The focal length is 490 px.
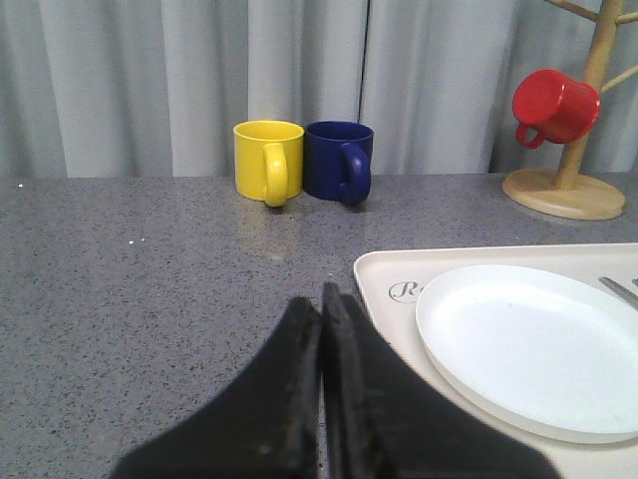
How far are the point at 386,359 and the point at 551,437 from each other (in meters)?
0.280

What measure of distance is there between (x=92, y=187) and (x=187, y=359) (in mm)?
371

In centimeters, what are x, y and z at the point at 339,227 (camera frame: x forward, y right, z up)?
(56.3, 2.3, -1.1)

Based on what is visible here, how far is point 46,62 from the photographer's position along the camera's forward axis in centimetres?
61.5

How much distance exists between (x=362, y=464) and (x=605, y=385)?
0.354 m

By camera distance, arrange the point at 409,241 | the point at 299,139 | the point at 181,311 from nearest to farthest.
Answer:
the point at 181,311, the point at 409,241, the point at 299,139

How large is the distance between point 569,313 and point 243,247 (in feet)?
1.017

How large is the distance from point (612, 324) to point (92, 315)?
422 mm

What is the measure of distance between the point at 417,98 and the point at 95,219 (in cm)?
44.2

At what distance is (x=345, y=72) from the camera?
25.24 inches

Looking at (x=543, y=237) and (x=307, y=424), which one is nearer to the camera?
(x=307, y=424)

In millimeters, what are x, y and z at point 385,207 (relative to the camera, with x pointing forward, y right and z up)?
(621, 83, 13)

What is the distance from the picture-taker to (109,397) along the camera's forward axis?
32.5 centimetres

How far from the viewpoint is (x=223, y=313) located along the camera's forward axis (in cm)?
40.8

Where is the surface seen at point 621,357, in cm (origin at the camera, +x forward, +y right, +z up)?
(37.5, 22.9, -10.7)

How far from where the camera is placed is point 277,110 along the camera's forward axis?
656 mm

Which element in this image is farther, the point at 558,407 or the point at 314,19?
the point at 314,19

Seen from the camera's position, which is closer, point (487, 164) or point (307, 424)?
point (307, 424)

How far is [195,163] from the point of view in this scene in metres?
0.677

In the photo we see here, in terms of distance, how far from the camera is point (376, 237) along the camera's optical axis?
54.5 cm

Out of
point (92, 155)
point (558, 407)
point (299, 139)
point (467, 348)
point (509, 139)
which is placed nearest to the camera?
point (558, 407)

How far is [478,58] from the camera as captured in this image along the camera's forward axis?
653 millimetres

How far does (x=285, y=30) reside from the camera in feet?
2.005
